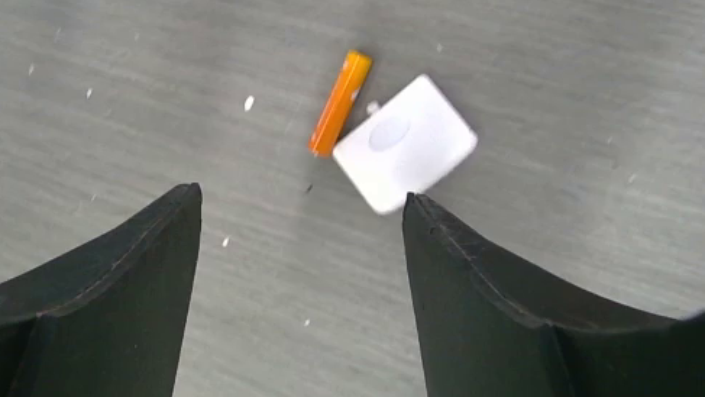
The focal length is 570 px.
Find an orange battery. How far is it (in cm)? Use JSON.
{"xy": [355, 70], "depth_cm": 22.1}
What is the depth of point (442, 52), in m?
0.218
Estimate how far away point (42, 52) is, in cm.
26.9
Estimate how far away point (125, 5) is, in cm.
25.5
